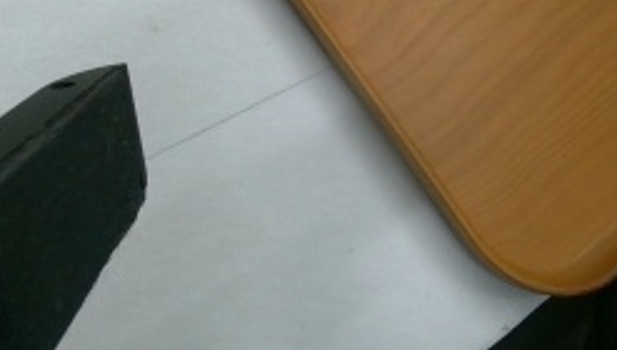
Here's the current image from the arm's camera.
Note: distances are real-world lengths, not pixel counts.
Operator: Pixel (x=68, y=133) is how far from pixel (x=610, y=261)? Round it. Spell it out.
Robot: Seventeen centimetres
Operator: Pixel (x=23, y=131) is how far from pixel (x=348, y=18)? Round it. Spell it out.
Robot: Fifteen centimetres
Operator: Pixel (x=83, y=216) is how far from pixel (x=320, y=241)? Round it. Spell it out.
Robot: Ten centimetres
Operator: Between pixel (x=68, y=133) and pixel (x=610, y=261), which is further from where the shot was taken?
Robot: Pixel (x=610, y=261)
